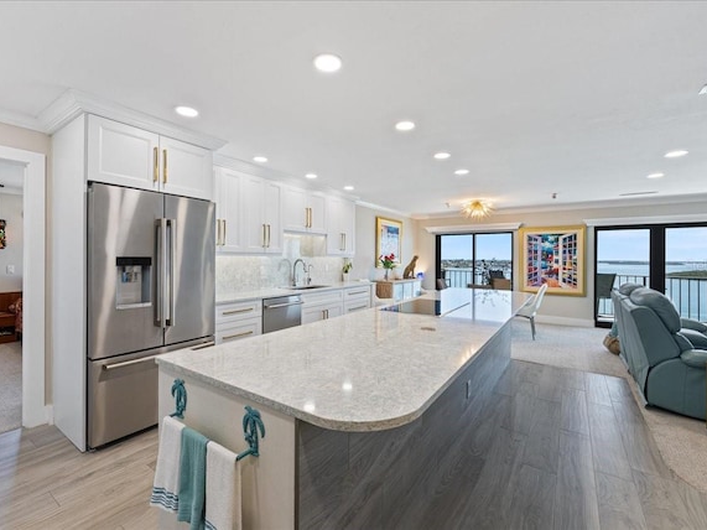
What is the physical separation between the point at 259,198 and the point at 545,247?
6.06m

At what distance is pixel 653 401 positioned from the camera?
3.05 metres

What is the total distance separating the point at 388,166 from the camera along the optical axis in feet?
13.1

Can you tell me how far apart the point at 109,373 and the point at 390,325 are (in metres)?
2.05

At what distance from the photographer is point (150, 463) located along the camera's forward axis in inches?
87.9

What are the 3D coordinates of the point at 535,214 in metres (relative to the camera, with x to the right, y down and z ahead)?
(3.93, -1.08, 7.24)

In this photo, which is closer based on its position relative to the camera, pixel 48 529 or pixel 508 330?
pixel 48 529

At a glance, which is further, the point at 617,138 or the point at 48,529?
the point at 617,138

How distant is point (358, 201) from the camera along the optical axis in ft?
20.4

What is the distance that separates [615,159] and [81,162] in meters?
4.98

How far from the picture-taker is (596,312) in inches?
263

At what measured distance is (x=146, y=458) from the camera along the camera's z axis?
2286 mm

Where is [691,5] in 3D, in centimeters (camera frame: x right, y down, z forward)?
(146, -112, 145)

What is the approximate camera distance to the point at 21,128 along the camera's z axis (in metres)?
2.60

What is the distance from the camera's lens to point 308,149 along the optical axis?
134 inches

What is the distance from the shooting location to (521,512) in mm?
1791

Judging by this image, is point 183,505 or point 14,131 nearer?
point 183,505

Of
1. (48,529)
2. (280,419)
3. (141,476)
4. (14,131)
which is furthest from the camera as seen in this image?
(14,131)

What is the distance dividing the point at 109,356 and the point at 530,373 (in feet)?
13.8

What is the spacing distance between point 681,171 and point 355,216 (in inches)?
180

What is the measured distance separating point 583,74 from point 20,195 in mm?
8001

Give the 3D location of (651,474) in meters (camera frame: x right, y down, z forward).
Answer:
(1.88, 1.33, 2.12)

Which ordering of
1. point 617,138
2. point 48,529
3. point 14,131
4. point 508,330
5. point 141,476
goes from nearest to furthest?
point 48,529 < point 141,476 < point 14,131 < point 617,138 < point 508,330
